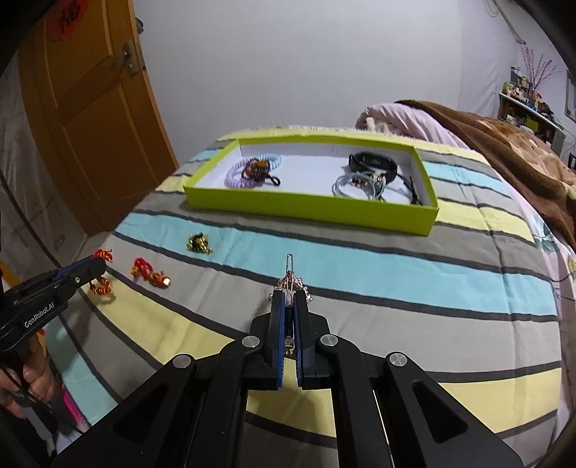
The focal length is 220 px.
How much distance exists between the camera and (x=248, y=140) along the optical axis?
0.333 meters

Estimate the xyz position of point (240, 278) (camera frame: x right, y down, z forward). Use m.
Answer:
(-0.038, 0.031, 0.182)

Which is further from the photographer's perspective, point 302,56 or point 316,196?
point 302,56

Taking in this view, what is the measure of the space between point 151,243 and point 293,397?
22.4 cm

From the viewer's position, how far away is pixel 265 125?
1.180 metres

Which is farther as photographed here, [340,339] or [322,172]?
[322,172]

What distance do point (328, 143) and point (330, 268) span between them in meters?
0.208

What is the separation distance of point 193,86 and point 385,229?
129.2 centimetres

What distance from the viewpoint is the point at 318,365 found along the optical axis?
0.225 feet

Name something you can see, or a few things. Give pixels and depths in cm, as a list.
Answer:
- striped bed (396, 274): 16.2 cm
- green box (310, 211): 20.8 cm

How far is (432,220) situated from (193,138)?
1.369 m

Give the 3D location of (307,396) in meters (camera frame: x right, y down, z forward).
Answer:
(0.013, 0.095, 0.111)

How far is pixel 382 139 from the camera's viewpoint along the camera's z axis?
0.341 m

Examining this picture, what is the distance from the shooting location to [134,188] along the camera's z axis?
0.994 metres

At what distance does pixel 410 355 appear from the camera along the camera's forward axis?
0.382 feet

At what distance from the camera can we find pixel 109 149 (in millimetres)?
800

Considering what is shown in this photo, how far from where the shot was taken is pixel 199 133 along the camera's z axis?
114.8 centimetres

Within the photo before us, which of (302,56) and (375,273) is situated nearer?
(375,273)
